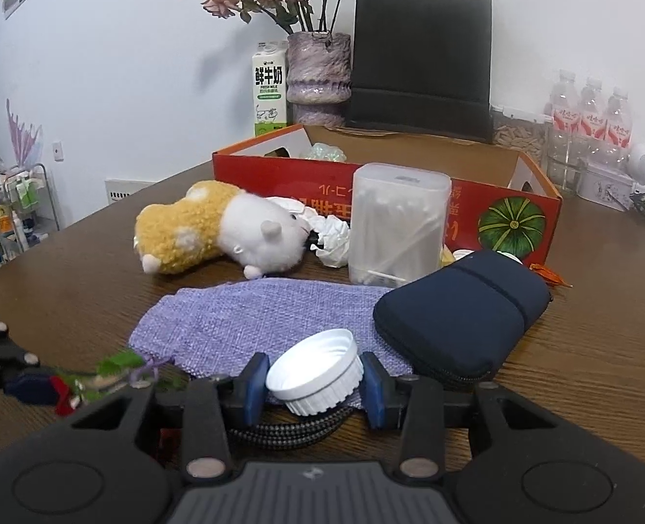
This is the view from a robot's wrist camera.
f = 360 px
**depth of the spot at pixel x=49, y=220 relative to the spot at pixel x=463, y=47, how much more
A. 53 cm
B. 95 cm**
B

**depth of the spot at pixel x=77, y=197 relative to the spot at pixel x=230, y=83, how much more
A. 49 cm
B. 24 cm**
A

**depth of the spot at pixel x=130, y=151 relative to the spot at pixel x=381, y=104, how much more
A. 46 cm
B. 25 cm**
A

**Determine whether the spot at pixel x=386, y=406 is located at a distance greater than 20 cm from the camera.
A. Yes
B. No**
B

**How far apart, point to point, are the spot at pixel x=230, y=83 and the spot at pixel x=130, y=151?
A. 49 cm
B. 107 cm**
A

